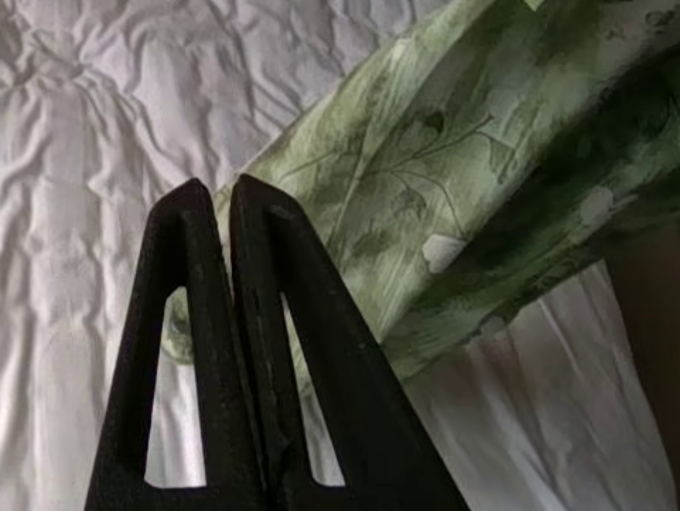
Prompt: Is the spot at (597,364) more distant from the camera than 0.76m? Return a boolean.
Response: true

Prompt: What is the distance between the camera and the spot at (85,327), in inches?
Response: The depth is 28.5in.

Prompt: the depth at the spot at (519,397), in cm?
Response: That's 93.8cm.

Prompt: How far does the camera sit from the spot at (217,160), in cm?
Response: 88.9cm.

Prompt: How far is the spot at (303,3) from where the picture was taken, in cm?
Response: 107.7cm.

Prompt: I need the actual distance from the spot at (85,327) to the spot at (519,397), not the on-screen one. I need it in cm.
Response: Around 43.9cm.

